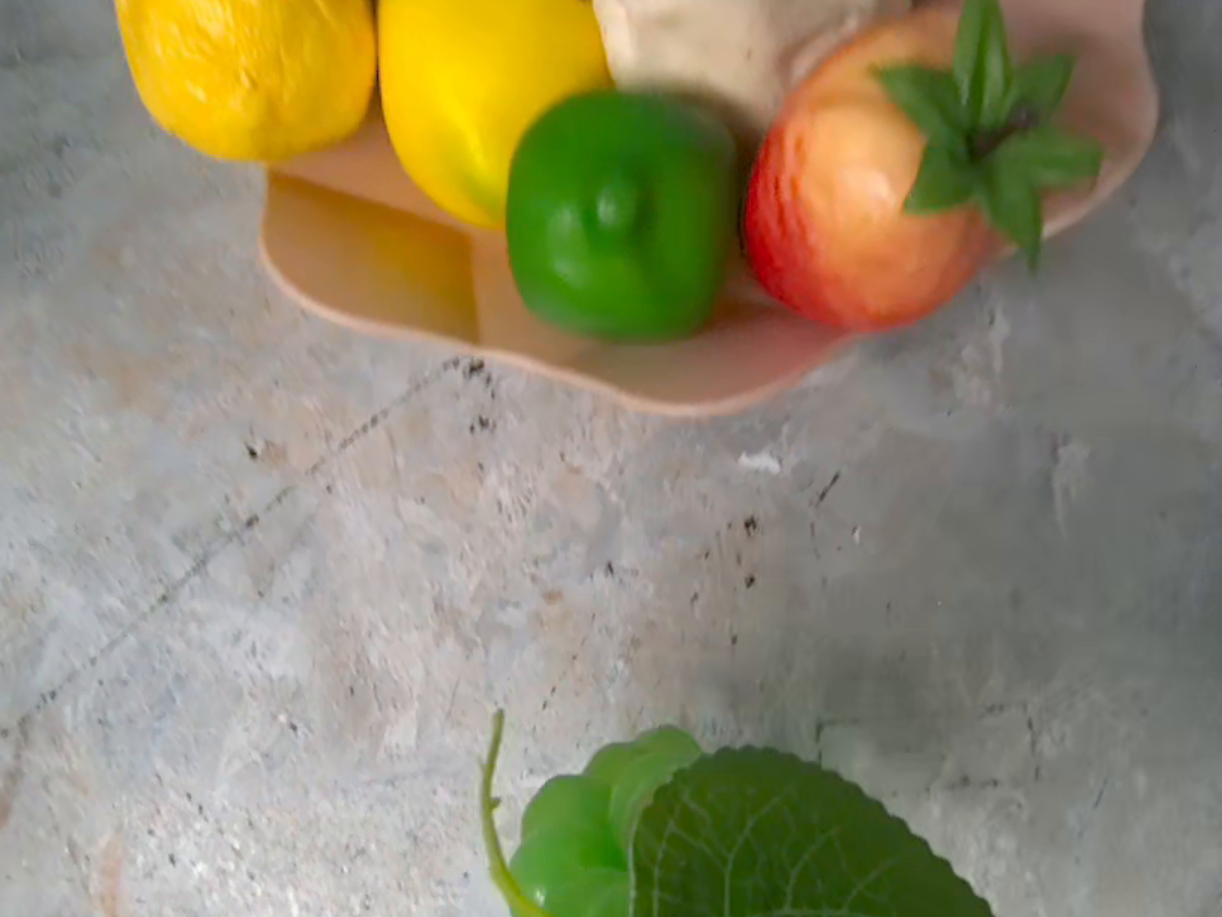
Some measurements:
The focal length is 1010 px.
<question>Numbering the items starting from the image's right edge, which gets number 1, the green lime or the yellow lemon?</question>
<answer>the green lime</answer>
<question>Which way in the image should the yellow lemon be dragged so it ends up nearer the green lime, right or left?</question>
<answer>right</answer>
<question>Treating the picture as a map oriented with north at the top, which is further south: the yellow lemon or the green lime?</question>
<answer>the green lime</answer>
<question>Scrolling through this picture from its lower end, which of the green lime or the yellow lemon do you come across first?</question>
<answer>the green lime</answer>
